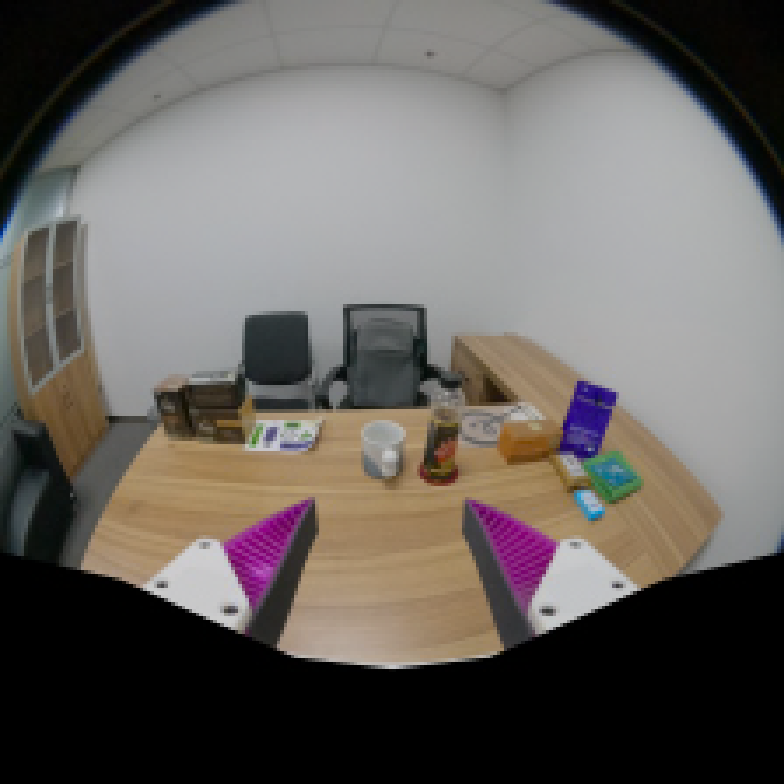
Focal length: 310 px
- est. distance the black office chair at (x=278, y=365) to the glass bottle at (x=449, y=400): 50.9 inches
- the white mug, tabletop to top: 3.4 inches
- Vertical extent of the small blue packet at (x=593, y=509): 1.0 inches
